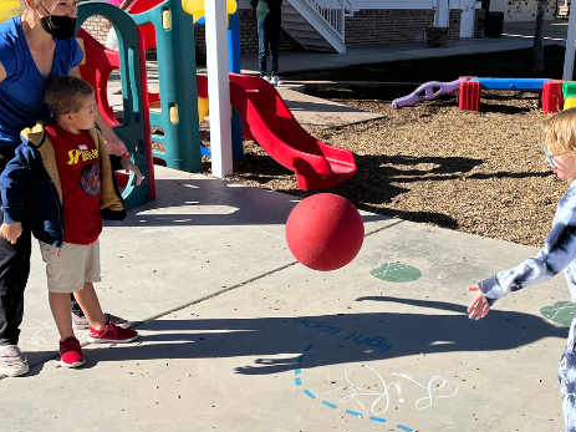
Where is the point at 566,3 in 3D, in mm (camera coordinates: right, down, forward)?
(19499, -14884, 47332)

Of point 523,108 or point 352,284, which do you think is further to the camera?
point 523,108

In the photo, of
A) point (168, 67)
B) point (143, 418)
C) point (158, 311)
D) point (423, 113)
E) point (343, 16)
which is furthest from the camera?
point (343, 16)

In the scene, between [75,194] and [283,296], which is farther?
[283,296]

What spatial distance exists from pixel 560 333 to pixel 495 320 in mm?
343

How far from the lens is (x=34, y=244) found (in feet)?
16.1

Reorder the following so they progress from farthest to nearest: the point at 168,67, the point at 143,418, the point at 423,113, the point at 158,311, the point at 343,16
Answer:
the point at 343,16 > the point at 423,113 > the point at 168,67 > the point at 158,311 > the point at 143,418

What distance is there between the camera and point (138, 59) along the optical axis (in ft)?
18.2

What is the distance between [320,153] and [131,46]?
2120mm

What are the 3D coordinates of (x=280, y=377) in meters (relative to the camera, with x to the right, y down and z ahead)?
(-0.03, 0.75, 3.23)

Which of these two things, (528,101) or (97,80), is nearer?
(97,80)

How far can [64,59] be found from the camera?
3.24m

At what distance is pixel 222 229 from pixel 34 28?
2.40 metres

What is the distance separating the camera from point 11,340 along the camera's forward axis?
328 cm

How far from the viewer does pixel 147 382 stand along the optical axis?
3192 millimetres

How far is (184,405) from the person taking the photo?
3.01 metres

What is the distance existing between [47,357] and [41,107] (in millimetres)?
1213

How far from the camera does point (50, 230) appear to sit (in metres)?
3.03

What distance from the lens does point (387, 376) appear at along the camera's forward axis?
3.21 m

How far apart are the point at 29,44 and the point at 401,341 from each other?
2.27 m

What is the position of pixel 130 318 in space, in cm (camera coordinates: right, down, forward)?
(-87, 56, 381)

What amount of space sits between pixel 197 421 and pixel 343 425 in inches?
24.0

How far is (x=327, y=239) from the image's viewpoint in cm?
345
